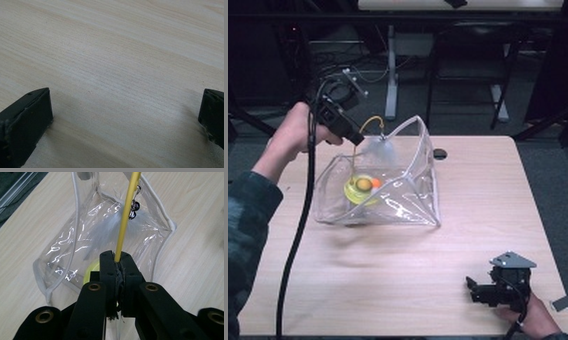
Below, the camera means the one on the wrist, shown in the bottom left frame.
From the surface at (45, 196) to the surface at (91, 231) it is 16.2 cm.
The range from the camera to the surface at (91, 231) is 38.5 cm.
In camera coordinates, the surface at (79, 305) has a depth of 6.0 cm.
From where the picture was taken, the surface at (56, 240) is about 37.6 cm away.
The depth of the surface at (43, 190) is 40.0 cm.
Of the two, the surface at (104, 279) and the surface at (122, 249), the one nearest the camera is the surface at (104, 279).
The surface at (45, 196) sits 39.7 cm from the camera.
